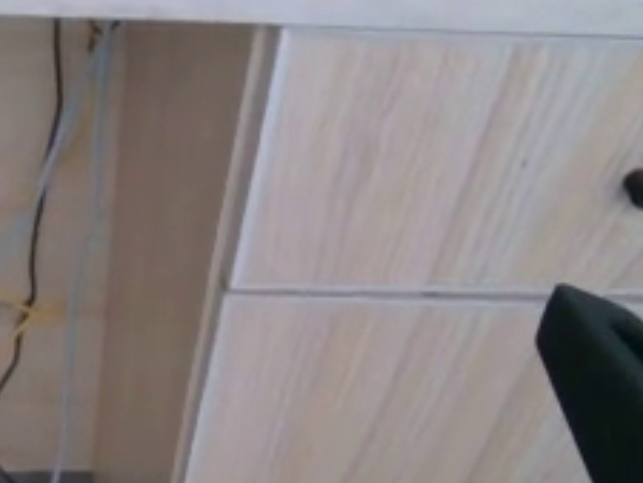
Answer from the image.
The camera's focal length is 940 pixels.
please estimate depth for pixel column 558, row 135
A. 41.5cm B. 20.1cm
A
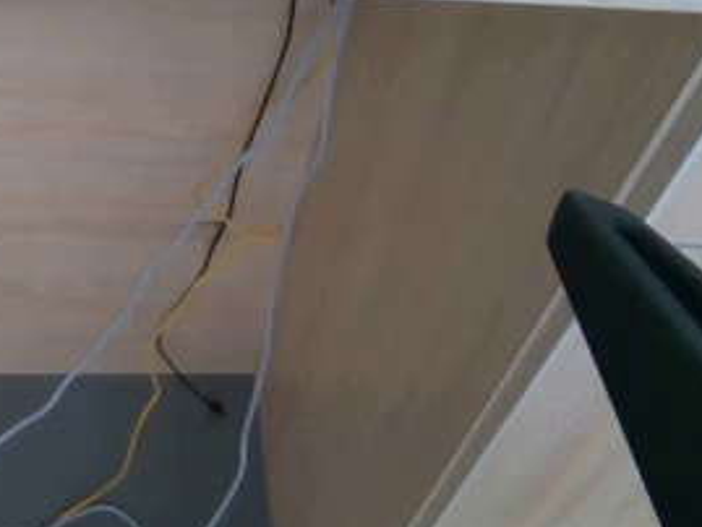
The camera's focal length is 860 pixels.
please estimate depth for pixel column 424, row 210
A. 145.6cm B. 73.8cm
B
